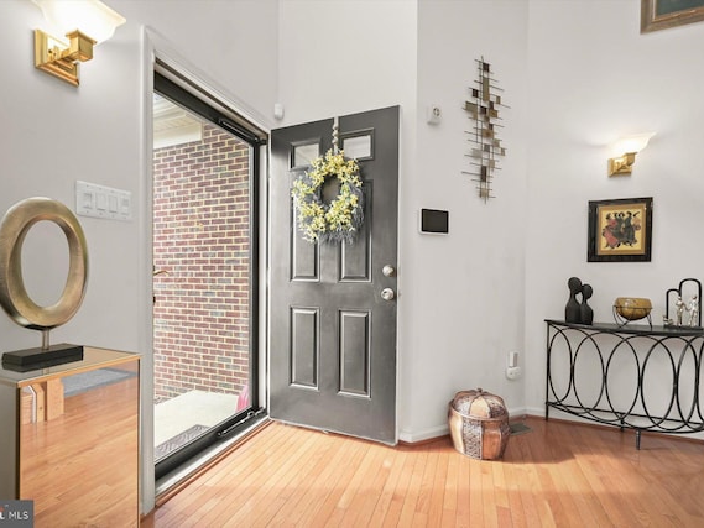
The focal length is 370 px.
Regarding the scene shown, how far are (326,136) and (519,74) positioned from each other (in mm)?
1667

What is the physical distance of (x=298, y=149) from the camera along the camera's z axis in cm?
256

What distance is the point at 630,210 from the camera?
2672 mm

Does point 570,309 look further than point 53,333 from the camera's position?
Yes

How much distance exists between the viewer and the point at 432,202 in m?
2.44

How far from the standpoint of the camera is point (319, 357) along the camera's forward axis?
8.03ft

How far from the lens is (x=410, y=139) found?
237 centimetres

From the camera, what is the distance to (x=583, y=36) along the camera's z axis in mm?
2831

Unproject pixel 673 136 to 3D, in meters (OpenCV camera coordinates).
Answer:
(2.22, -0.88, 2.59)

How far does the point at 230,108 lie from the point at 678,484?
322 cm

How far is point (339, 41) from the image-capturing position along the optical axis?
2.53 m

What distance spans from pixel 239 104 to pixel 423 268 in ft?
5.07

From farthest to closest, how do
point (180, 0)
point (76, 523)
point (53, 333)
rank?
1. point (180, 0)
2. point (53, 333)
3. point (76, 523)

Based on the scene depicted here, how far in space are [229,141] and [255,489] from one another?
2.38m

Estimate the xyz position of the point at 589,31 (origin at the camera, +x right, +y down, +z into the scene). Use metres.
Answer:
(1.79, -1.75, 2.81)

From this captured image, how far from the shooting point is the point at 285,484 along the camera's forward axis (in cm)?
186

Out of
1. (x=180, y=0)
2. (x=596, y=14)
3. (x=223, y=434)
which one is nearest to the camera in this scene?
(x=180, y=0)

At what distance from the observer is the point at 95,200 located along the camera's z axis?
1373mm

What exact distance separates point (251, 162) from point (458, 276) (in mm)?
1687

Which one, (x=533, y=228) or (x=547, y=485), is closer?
(x=547, y=485)

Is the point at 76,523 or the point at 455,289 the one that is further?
the point at 455,289

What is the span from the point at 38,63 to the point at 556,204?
3.11m

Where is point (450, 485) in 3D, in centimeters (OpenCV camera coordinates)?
(50, 113, 189)
